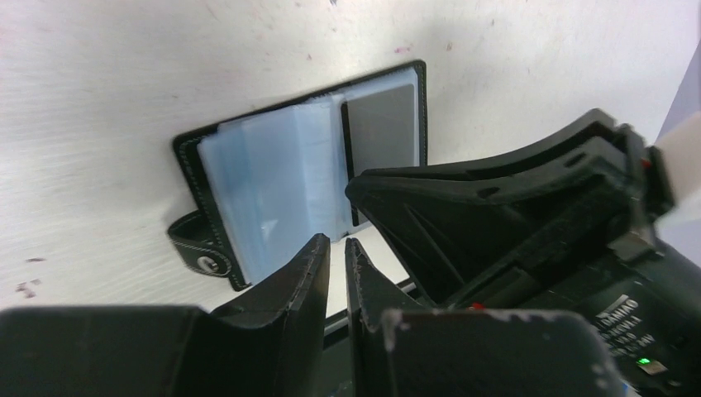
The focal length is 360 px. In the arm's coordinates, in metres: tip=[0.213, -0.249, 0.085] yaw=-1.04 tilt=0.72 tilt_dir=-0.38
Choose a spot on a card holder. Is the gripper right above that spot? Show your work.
Card holder: at (271, 161)
Where the gripper would land: (272, 188)
Gap right in the image ≈ 0.001 m
Gap up in the image ≈ 0.016 m
Image right, in the arm's axes = (cos(yaw), sin(yaw)) = (cos(-1.04), sin(-1.04)) = (0.506, -0.862)
Image up, in the arm's axes = (-sin(yaw), cos(yaw)) = (0.862, 0.506)
Move = gap right × image right + gap up × image up = 0.001 × (0.506, -0.862) + 0.016 × (0.862, 0.506) = (0.014, 0.007) m
Goal = tip + move = (0.213, -0.249) + (0.014, 0.007) = (0.227, -0.242) m
Length of the move = √(0.014² + 0.007²) = 0.016 m
Lined up (within 0.02 m)? 0.016 < 0.02, so yes
